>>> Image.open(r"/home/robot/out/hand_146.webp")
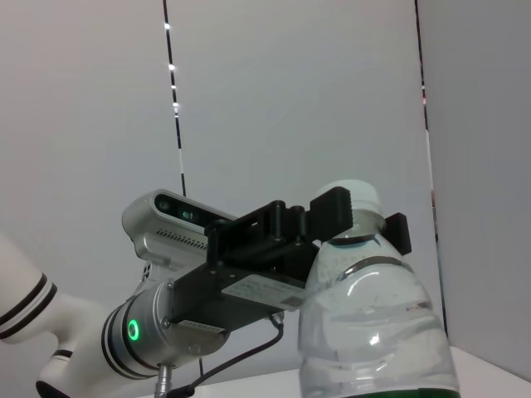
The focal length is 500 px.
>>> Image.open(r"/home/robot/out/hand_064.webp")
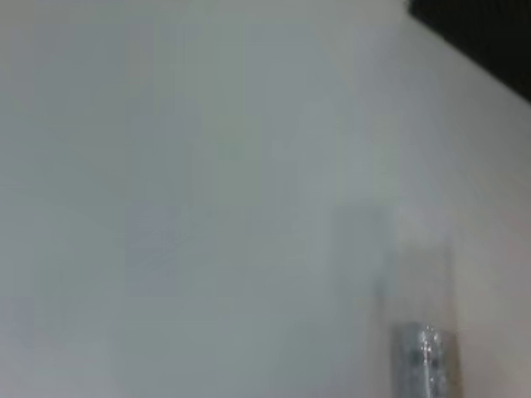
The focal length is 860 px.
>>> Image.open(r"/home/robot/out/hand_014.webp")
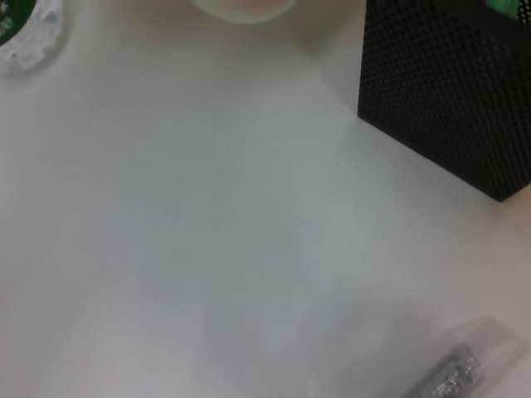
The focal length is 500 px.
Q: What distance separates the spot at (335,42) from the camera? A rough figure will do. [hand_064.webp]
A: Looks like 219 mm.
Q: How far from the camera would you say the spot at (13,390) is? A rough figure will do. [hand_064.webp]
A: Looks like 210 mm.
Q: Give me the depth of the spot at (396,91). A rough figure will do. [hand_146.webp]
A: It's roughly 816 mm from the lens.
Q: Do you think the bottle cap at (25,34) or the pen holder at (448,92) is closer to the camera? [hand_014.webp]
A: That's the pen holder.
